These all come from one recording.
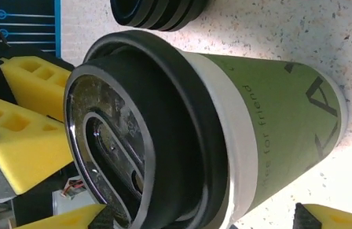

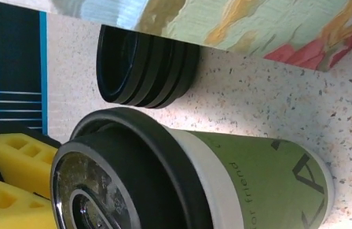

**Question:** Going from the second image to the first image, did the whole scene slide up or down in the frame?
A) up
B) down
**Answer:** A

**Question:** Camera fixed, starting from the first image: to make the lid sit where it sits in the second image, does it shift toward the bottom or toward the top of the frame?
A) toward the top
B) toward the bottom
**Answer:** B

